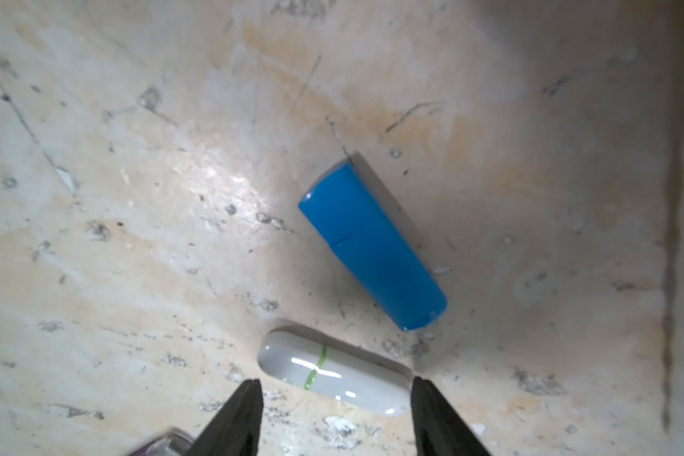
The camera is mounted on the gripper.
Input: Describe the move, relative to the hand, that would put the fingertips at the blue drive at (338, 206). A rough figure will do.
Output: right by 0.00m, up by 0.06m, forward by 0.00m
